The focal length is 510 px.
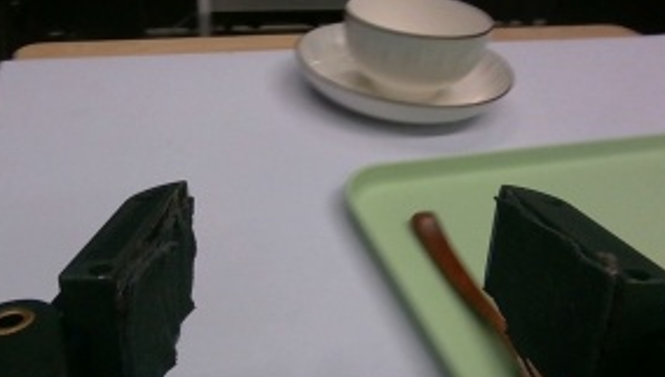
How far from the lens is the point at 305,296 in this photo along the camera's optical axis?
248 mm

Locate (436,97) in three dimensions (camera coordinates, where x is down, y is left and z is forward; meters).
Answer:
(-0.073, -0.082, 0.416)

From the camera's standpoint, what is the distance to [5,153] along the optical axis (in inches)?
12.17

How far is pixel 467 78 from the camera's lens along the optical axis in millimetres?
443

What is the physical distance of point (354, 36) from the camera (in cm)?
39.0

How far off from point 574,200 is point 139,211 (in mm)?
316

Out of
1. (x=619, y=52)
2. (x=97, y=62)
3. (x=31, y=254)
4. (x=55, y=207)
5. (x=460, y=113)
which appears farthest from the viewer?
(x=619, y=52)

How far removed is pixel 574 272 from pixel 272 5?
1.920m

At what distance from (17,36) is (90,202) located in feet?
4.627

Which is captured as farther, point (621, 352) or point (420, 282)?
point (420, 282)

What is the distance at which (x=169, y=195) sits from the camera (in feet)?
0.306

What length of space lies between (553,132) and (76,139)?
36.4 cm

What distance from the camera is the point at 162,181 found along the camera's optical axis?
307mm

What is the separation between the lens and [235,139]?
1.169 ft

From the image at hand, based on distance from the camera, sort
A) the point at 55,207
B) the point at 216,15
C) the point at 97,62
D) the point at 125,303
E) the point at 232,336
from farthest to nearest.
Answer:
the point at 216,15 > the point at 97,62 > the point at 55,207 > the point at 232,336 > the point at 125,303

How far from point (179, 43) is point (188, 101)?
185 millimetres

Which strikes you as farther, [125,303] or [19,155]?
[19,155]

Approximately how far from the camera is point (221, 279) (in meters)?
0.248

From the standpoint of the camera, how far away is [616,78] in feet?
1.790

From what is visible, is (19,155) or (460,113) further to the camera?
(460,113)

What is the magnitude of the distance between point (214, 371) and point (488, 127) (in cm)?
30.1

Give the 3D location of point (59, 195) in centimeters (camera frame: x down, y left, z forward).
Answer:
(0.4, 15.9, 28.3)

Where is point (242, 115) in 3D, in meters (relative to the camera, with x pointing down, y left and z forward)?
(-0.055, 0.069, 0.385)
